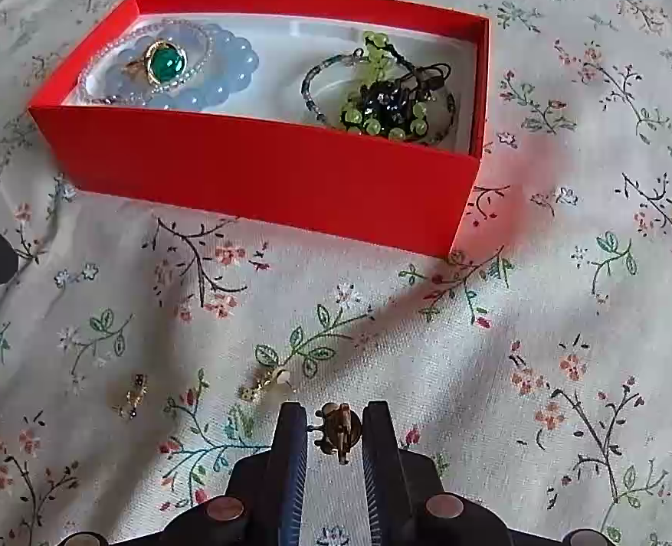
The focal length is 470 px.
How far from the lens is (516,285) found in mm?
169

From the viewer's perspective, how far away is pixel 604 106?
22.0 centimetres

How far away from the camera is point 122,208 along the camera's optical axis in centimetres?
20.0

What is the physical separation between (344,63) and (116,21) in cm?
12.2

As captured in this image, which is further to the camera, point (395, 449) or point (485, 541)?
point (395, 449)

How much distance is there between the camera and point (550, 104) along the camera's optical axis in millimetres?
224

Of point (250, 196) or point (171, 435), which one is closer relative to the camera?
point (171, 435)

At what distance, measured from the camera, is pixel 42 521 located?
0.131 meters

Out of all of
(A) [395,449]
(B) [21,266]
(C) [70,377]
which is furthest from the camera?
(B) [21,266]

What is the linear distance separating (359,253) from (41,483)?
0.512 ft

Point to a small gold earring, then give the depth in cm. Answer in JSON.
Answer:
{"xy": [336, 428], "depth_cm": 11.6}

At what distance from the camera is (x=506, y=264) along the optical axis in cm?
17.1

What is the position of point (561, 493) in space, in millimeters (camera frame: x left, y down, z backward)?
(-78, 75, -136)

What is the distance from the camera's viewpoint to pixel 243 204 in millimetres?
186

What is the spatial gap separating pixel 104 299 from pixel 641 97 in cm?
30.6

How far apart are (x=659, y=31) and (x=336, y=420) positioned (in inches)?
13.80

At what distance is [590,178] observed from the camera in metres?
0.196

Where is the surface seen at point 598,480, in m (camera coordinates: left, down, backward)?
(-0.093, 0.072, -0.136)
